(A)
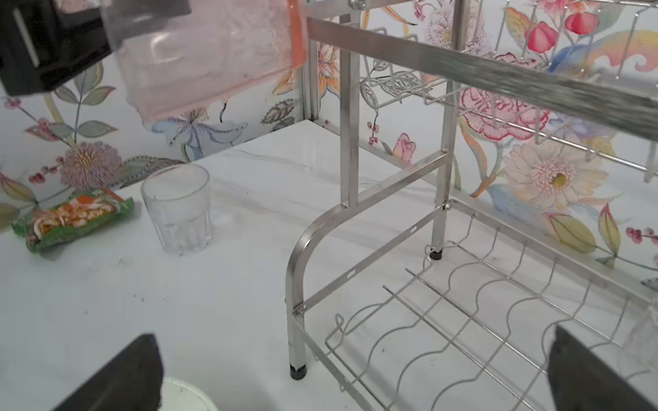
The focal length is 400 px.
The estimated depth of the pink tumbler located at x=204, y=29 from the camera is 15.8 cm.
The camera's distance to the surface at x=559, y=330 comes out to 9.6 cm.
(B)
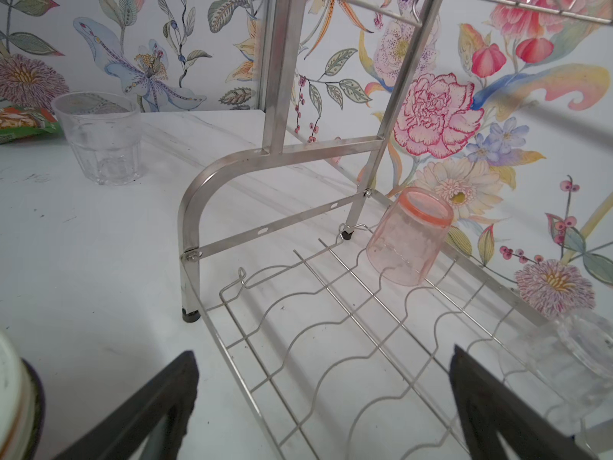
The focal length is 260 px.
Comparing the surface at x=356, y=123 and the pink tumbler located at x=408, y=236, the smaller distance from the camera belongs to the pink tumbler located at x=408, y=236.
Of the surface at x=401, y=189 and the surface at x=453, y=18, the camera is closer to the surface at x=453, y=18.
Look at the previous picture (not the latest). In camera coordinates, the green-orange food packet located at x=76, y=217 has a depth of 58.2 cm.
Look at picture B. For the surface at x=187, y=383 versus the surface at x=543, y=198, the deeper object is the surface at x=543, y=198.
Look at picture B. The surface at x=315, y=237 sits 37.9 cm from the camera.
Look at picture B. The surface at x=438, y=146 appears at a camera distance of 43.0 cm.
